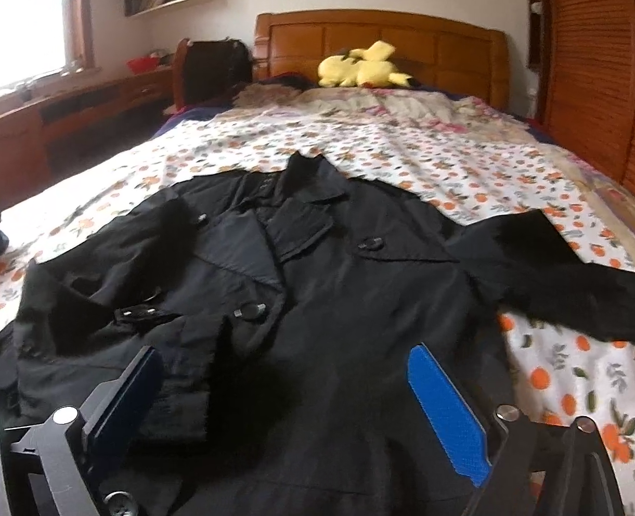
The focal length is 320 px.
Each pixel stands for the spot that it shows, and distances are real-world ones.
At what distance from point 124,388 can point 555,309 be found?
0.347m

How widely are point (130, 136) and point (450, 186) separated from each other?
1.516m

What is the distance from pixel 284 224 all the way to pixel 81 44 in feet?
6.531

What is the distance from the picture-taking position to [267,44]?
5.221 ft

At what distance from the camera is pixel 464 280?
10.89 inches

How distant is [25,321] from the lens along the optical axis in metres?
0.173

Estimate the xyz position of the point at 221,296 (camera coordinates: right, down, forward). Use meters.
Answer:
(-0.087, 0.035, 0.282)

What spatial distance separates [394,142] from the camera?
2.536 ft

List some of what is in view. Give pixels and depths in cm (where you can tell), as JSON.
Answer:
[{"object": "yellow plush toy", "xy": [360, 71], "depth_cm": 140.1}, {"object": "black double-breasted coat", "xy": [339, 299], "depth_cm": 28.2}, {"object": "slatted wardrobe", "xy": [624, 60]}, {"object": "wooden headboard", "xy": [381, 35], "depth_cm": 143.9}, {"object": "desk", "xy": [26, 124]}]

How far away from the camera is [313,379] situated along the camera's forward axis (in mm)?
202

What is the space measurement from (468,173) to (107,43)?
2164mm

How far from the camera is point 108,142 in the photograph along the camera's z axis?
1228mm

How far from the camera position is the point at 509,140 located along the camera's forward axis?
0.933 metres

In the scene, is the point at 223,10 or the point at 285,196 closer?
the point at 285,196

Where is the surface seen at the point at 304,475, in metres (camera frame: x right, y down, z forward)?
(-0.004, 0.113, 0.139)

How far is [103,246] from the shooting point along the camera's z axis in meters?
0.312

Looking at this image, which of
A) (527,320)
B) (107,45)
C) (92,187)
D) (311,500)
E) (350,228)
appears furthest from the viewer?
(107,45)

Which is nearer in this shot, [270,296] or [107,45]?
[270,296]
